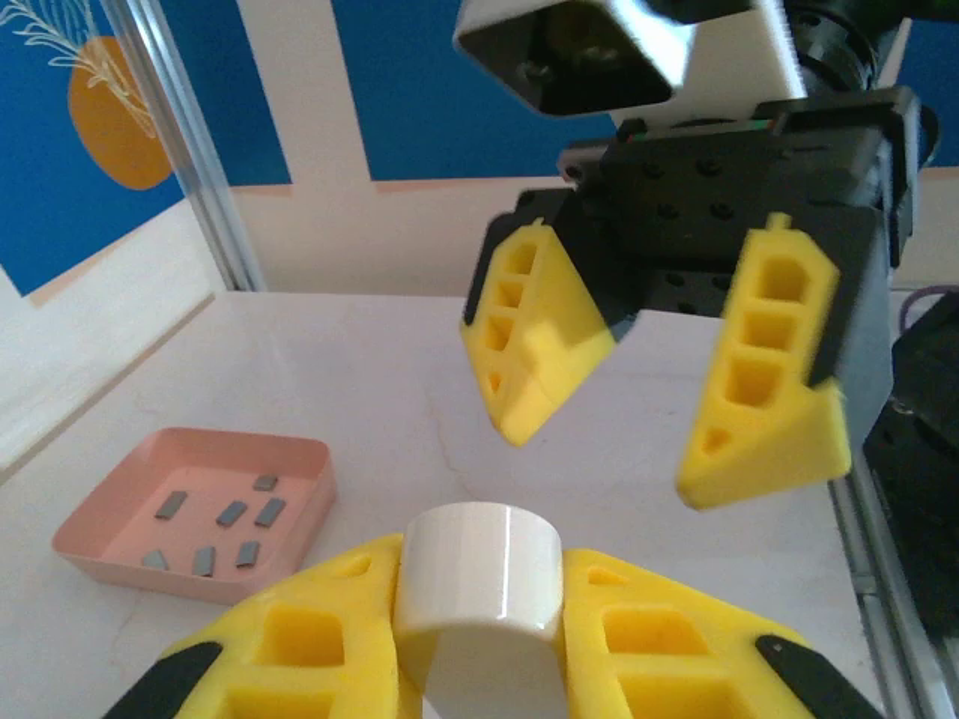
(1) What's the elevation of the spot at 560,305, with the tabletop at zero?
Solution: 26.1 cm.
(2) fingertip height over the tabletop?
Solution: 27.3 cm.
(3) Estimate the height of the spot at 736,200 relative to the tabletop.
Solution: 29.0 cm.
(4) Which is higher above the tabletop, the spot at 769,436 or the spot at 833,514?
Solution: The spot at 769,436.
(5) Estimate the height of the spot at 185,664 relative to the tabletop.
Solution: 29.9 cm.
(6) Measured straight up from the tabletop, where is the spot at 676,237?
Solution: 27.3 cm.
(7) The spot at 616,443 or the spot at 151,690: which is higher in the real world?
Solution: The spot at 151,690.
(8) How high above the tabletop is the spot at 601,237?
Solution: 27.1 cm.
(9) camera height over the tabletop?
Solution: 35.6 cm.
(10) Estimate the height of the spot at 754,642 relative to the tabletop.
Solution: 29.2 cm.
